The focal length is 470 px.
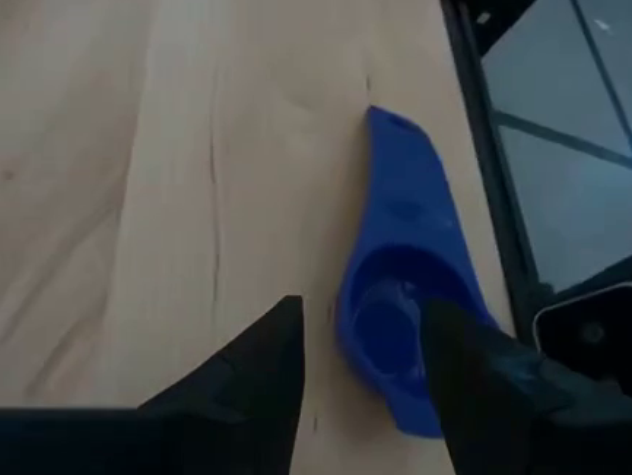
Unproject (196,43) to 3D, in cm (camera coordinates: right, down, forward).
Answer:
(-4.7, -7.6, 18.6)

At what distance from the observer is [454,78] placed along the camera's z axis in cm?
24.8

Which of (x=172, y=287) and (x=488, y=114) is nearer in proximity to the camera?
(x=172, y=287)

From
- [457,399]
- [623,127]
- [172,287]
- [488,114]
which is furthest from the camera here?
[623,127]

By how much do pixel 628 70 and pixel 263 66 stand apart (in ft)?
8.414

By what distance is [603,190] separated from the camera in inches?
66.11

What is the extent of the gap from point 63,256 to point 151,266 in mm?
23

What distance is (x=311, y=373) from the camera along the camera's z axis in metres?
0.146

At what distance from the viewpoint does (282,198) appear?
0.170m

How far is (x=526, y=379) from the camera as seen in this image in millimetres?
67

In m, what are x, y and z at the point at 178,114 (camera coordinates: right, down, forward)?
(-0.048, -0.043, 0.168)

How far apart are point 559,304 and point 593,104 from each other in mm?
2169

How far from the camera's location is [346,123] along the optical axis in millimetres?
200

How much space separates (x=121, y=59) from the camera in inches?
6.64

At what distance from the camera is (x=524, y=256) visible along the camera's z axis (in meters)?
0.202

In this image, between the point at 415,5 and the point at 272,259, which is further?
the point at 415,5

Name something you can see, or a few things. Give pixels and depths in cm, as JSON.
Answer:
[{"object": "blue cup", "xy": [400, 303], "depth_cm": 15.5}]

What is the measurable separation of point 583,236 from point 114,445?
5.634ft
